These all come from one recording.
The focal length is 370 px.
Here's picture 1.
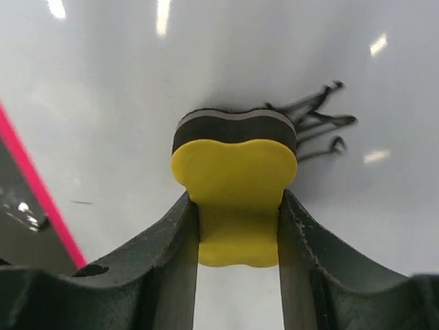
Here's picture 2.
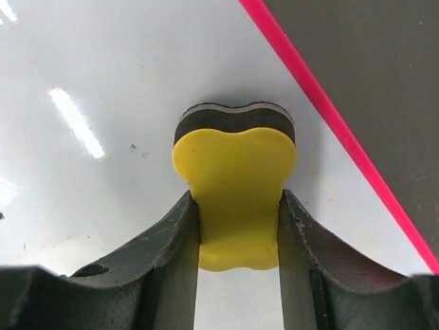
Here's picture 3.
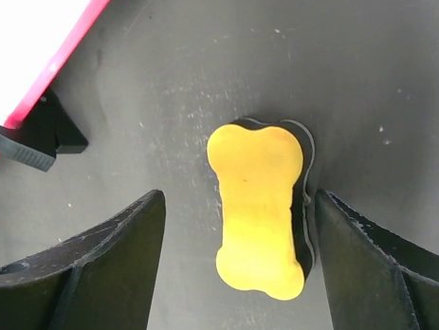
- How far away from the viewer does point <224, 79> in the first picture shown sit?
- 128 mm
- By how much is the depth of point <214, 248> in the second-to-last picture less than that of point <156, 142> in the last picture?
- 41 mm
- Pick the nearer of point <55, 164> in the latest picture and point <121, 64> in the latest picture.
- point <121, 64> in the latest picture
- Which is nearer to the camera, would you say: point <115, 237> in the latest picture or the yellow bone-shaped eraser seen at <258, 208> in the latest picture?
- point <115, 237> in the latest picture
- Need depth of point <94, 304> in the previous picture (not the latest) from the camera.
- 48 mm
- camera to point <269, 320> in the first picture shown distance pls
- 214 mm
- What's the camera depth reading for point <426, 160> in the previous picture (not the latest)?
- 225 mm
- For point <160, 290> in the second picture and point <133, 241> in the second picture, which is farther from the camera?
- point <133, 241> in the second picture
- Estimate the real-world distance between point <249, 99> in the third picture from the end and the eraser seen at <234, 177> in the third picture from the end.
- 29 mm
